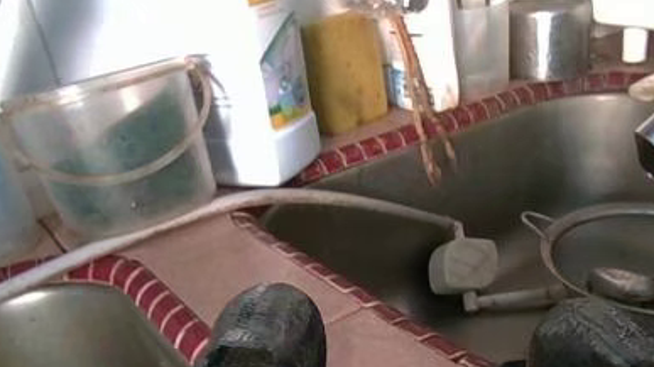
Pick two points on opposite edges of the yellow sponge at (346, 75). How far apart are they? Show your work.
Physical span ≈ 8.9 cm
Edges: (336, 16), (355, 126)
Apparent span = √((355 - 336)² + (126 - 16)²) = 112 px
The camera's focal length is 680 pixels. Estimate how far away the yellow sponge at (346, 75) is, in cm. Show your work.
Depth = focal length · physical span / apparent span = 680 · 8.9 / 112 = 54.0 cm
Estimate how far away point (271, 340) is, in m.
0.085
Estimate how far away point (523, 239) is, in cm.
61.9
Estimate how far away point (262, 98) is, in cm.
45.3
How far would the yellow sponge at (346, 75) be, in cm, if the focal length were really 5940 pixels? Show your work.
Depth = focal length · physical span / apparent span = 5940 · 8.9 / 112 = 472.0 cm
